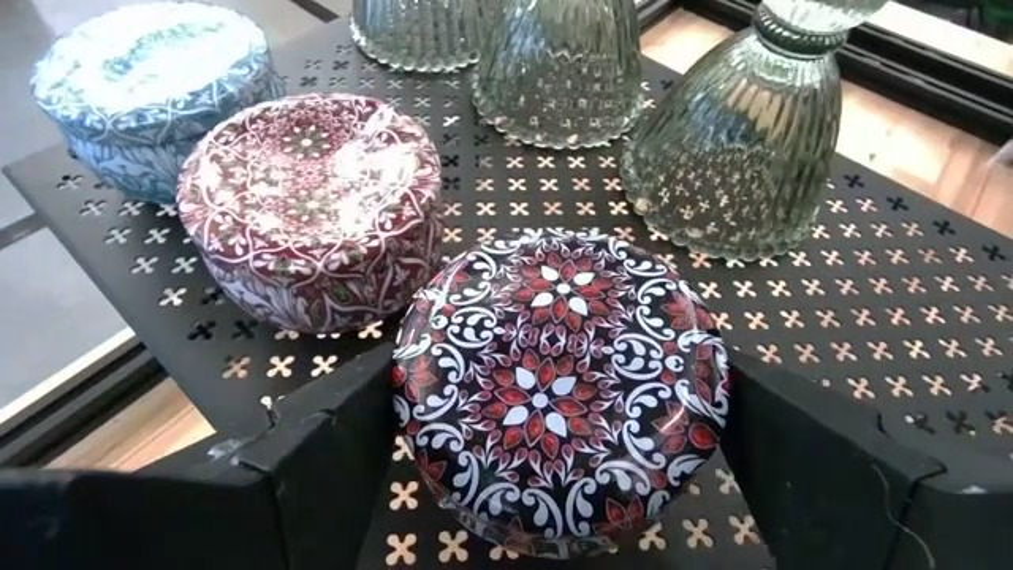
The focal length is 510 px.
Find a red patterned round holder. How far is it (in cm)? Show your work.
Pixel: (307, 198)
Endpoints: (181, 217), (439, 209)
Size in the image = √((439 − 181)² + (217 − 209)²) = 258 px
Actual size ≈ 5.5 cm
Distance from the camera = focal length × actual size / size in the image = 510 × 5.5 / 258 = 10.9 cm
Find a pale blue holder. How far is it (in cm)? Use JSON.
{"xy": [155, 70], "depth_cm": 13.2}
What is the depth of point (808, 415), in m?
0.073
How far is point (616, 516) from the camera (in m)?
0.077
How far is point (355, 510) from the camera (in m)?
0.082
